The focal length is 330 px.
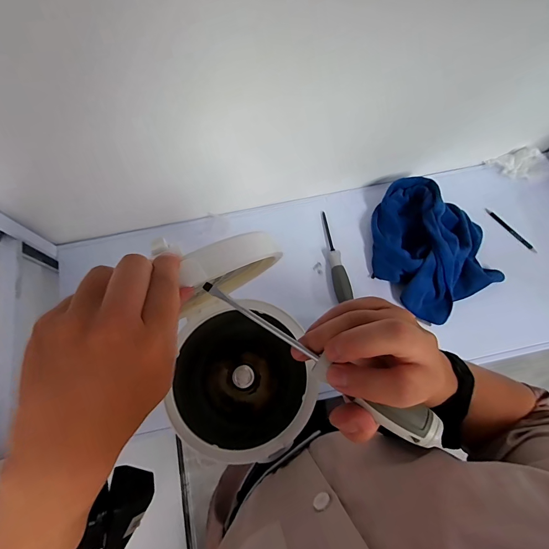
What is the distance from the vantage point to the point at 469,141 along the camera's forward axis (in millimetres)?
750

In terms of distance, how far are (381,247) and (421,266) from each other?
0.272ft

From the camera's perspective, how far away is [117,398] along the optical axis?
189 mm

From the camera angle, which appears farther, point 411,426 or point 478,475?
point 478,475

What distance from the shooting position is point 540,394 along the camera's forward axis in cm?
36.3

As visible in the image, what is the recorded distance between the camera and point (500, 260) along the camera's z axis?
80.7cm

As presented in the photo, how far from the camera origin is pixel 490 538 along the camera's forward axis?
8.33 inches

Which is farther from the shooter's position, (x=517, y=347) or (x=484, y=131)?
(x=517, y=347)

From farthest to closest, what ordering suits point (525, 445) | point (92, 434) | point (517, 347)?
1. point (517, 347)
2. point (525, 445)
3. point (92, 434)

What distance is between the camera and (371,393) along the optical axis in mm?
195

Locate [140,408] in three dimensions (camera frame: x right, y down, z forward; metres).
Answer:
(-0.083, 0.083, 0.202)

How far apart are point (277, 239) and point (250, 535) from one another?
1.650 feet

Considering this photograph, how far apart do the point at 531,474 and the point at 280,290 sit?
481 mm

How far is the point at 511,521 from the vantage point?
221 mm

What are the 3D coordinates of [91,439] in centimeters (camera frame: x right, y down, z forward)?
(-10.6, 9.6, 18.9)

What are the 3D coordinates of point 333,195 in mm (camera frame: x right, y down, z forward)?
(128, -171, 708)

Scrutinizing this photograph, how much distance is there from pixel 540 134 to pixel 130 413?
0.923m

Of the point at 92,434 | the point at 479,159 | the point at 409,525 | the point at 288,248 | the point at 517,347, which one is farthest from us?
the point at 517,347

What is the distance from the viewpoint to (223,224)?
0.683 meters

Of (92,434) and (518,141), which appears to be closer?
(92,434)

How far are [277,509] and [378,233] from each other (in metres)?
0.501

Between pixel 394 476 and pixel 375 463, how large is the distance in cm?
2.4

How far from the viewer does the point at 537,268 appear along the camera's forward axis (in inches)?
29.39
